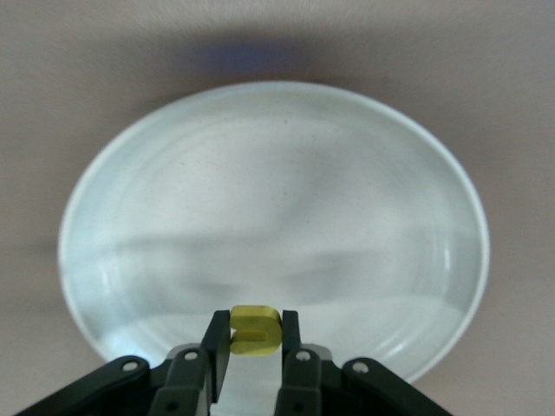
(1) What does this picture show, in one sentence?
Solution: A black robot gripper holds a small yellow object over a pale, round dish on a plain greyish-beige surface.
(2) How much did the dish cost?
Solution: I can't tell the dish's price from the photo.
(3) Let me know the depth of the point located at (268, 199).
Solution: 16.1 centimeters
(4) From the camera's point of view, is the point at (74, 277) more than 7 centimeters away? True or false?
Solution: True
(5) Can you tell me whether the point at (458, 79) or the point at (189, 281) is closer to the camera?
Solution: The point at (458, 79)
(6) Estimate the camera's range to the point at (208, 329).
Solution: 13.9 centimeters
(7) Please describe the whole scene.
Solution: A large, pale dish with a slightly bluish tint sits on a plain greyish-beige surface and looks a little blurry. At the bottom of the view, two black gripper fingers pinch a small yellow object with a curved shape. There is a faint blue blur on the surface beyond the dish.
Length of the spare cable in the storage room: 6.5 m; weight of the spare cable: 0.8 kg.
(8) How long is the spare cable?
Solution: 6.5 m
